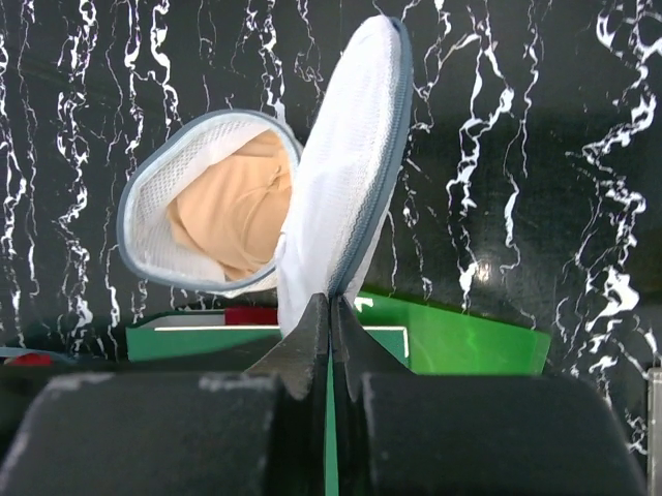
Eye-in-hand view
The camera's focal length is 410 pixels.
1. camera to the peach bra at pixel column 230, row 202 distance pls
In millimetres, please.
390 mm
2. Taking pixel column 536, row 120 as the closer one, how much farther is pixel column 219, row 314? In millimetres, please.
107 mm
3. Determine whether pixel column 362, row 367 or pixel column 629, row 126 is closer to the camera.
pixel column 362, row 367
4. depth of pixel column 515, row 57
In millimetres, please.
353 mm
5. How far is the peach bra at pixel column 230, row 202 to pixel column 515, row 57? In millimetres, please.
290 mm
